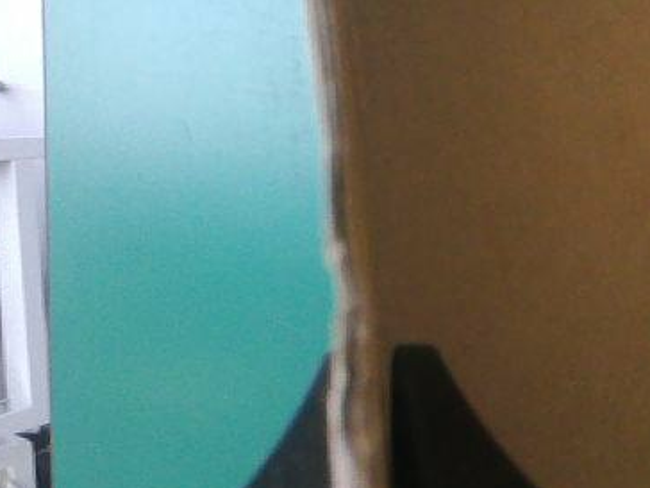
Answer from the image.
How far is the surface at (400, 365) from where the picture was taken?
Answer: 11.0 cm
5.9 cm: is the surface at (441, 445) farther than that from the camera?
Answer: yes
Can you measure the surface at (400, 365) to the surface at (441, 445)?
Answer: 2.0 cm
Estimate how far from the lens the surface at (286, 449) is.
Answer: 9.2 cm
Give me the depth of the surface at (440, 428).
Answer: 9.4 cm
